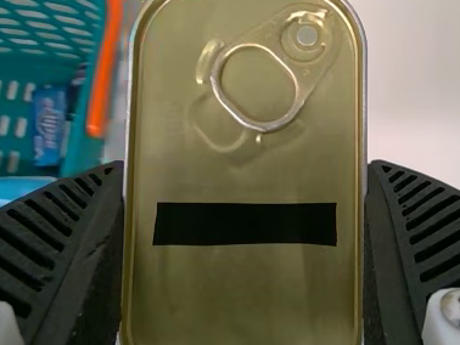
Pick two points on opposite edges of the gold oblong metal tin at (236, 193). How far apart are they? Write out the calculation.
True span ≈ 5.7 cm
Edge pixels: (125, 191), (362, 196)
Span in pixels = √((362 - 125)² + (196 - 191)²) = 237 px
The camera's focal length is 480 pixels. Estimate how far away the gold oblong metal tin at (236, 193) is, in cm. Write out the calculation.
Depth = focal length · true span / span in pixels = 480 · 5.7 / 237 = 11.5 cm
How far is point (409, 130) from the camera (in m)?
0.338
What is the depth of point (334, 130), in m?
0.116
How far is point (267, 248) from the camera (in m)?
0.113
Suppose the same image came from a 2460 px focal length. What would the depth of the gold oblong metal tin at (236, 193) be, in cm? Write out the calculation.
Depth = focal length · true span / span in pixels = 2460 · 5.7 / 237 = 59.2 cm
